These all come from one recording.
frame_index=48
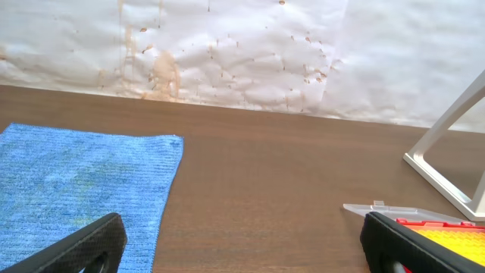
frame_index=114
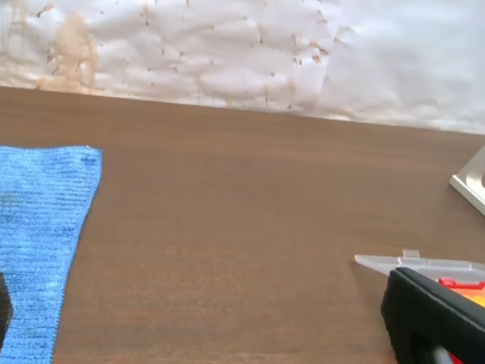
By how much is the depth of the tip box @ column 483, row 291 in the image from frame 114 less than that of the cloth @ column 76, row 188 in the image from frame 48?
1.9 inches
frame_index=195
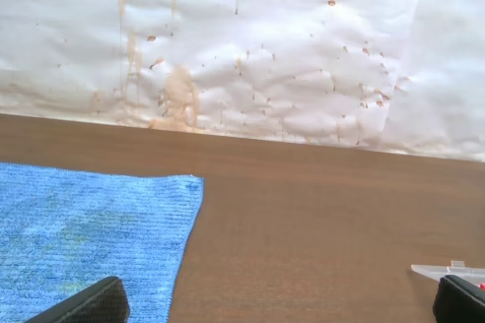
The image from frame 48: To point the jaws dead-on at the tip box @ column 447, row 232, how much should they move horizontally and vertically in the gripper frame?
8.6 inches to the right / 5.4 inches down
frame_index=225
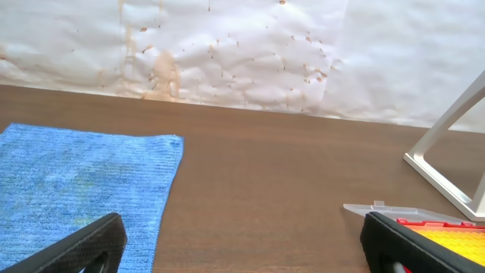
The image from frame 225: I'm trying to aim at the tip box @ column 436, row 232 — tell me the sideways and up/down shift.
8.2 inches to the right / 5.3 inches down
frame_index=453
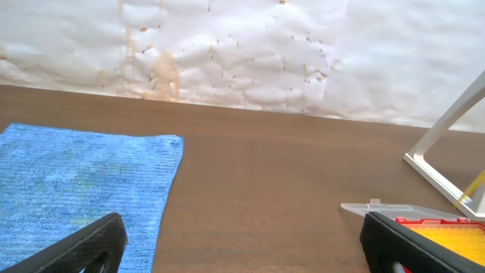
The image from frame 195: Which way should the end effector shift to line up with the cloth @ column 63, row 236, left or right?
Left
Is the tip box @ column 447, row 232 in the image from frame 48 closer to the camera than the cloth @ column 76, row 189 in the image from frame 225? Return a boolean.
True
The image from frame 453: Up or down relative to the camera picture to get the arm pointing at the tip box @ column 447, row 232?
Down
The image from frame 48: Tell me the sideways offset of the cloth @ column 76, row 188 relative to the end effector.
8.8 inches to the left
